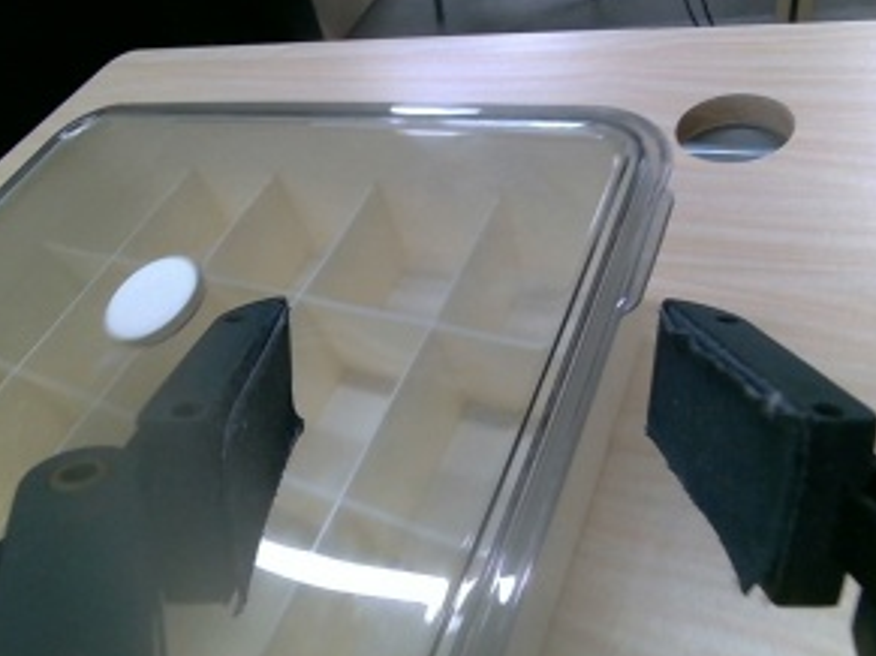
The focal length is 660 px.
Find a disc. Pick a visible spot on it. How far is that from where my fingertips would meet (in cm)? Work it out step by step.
Where the fingertips would meet: pixel (466, 341), depth ≈ 11.2 cm
Disc: pixel (152, 299), depth ≈ 21.6 cm
Ahead = object depth − fingertip depth = 21.6 − 11.2 = 10.4 cm
Right of the fingertips ≈ -9.5 cm
Down from the fingertips ≈ -0.8 cm
Total distance = √(ahead² + right² + down²) = √(10.4² + (-9.5)² + (-0.8)²) = 14.1 cm
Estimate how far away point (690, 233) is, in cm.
26.9
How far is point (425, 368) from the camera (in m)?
0.215
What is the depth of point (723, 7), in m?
1.413
